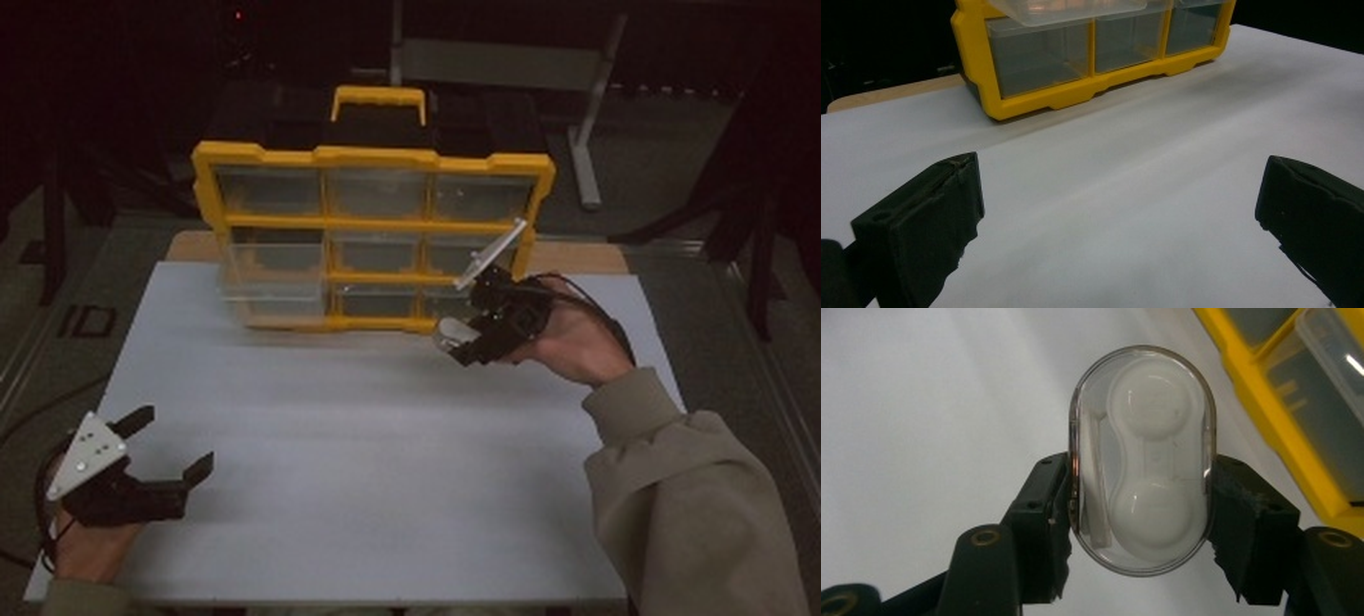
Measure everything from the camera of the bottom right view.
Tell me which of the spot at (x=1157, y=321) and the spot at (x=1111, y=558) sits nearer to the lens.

The spot at (x=1111, y=558).

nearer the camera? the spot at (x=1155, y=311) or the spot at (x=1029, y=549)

The spot at (x=1029, y=549), by the look of it.

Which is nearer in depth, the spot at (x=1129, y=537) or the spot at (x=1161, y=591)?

The spot at (x=1129, y=537) is closer.

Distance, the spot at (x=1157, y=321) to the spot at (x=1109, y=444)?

Roughly 23.2 centimetres in a straight line.

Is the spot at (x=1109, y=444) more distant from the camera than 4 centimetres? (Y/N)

Y

